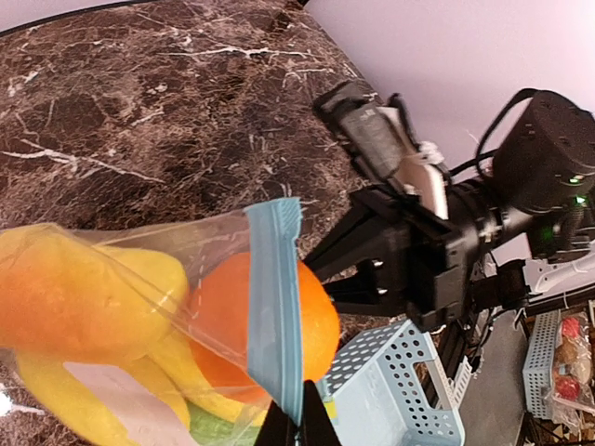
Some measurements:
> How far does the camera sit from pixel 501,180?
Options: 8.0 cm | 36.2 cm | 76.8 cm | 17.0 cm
17.0 cm
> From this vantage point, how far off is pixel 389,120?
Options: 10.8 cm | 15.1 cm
15.1 cm
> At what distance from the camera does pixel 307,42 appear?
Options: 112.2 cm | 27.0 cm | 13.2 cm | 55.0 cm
55.0 cm
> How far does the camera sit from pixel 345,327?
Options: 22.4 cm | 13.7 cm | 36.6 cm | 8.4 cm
36.6 cm
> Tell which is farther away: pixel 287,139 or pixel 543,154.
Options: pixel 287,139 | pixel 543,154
pixel 287,139
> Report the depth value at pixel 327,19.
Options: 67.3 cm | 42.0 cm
67.3 cm
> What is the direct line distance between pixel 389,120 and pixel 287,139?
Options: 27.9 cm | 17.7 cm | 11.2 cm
27.9 cm
